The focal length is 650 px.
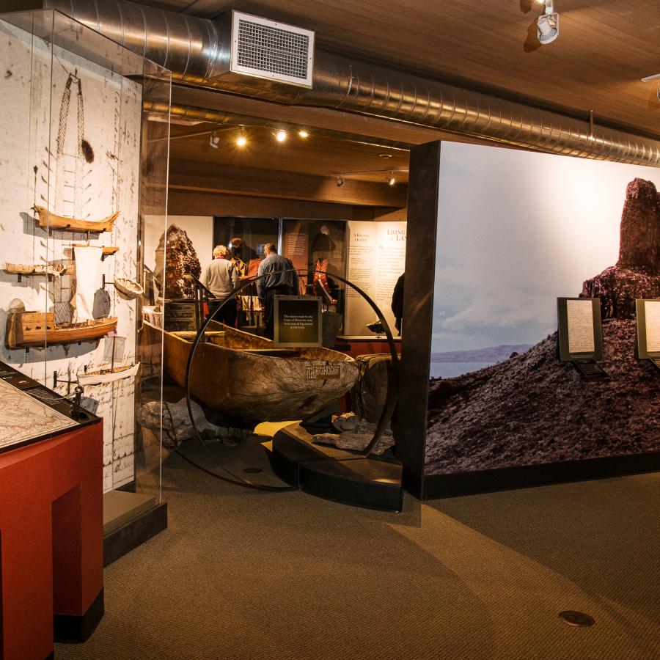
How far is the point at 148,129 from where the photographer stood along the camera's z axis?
125 inches

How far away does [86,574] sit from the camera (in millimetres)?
2363

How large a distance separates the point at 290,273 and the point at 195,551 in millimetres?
4890

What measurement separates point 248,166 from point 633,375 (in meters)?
6.22

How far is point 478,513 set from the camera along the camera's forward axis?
3.84m

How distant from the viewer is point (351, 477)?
12.7ft

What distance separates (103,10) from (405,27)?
6.42 ft

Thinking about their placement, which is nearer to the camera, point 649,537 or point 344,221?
point 649,537

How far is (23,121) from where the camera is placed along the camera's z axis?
108 inches

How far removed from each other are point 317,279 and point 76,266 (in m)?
6.63

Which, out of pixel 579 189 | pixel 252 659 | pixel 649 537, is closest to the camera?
pixel 252 659

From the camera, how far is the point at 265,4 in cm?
397

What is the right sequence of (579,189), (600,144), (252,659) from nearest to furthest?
(252,659), (579,189), (600,144)

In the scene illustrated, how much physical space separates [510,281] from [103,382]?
256cm

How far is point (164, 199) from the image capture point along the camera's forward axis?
10.8 ft

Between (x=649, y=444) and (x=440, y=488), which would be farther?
(x=649, y=444)

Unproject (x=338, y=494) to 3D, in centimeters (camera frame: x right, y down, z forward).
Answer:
(5, 98, 390)

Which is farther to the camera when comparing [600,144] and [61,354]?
[600,144]

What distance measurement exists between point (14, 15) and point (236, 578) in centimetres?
254

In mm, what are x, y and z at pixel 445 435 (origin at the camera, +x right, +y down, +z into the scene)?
(715, 656, 4047)

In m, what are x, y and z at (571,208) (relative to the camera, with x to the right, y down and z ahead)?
(1.61, -0.81, 4.36)

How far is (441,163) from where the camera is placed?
389 centimetres

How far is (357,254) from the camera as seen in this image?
10016mm
